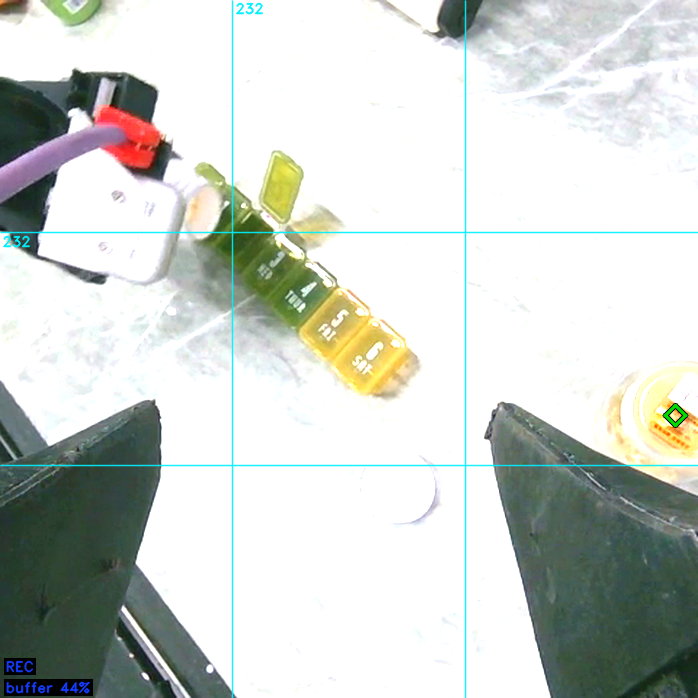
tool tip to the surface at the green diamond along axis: 0.035 m
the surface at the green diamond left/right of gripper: Right
